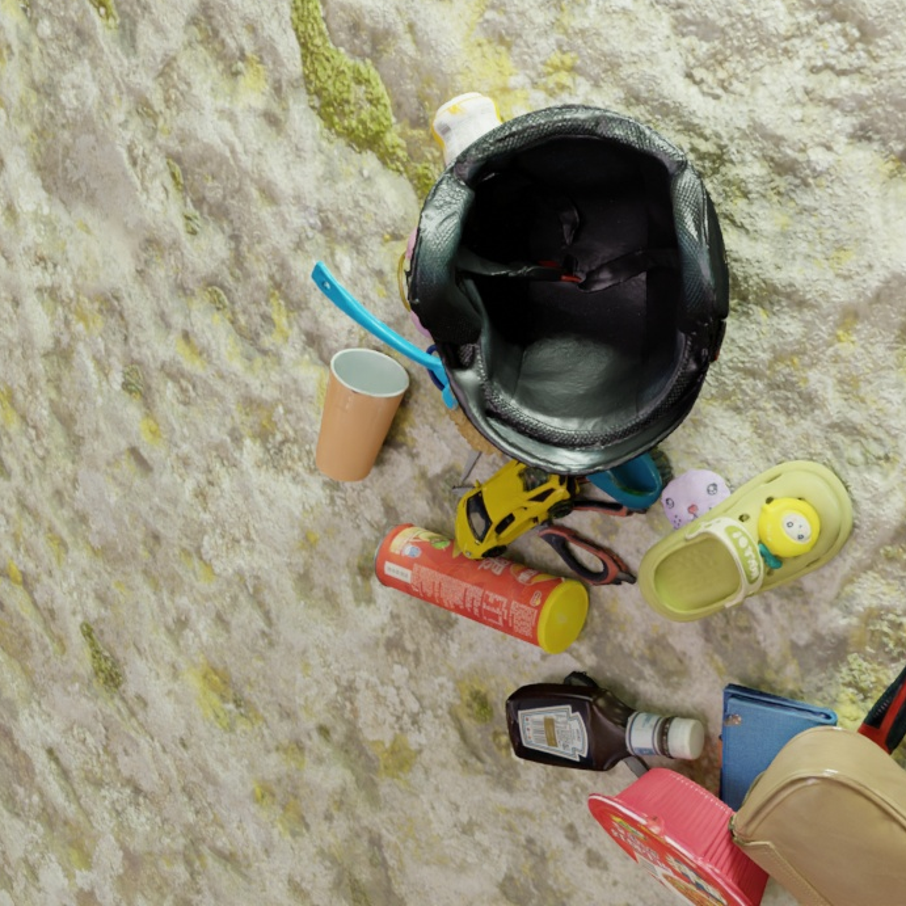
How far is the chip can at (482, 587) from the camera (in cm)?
117.2
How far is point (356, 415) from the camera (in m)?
1.177
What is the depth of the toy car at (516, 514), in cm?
111.8
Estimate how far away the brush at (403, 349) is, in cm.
111.1
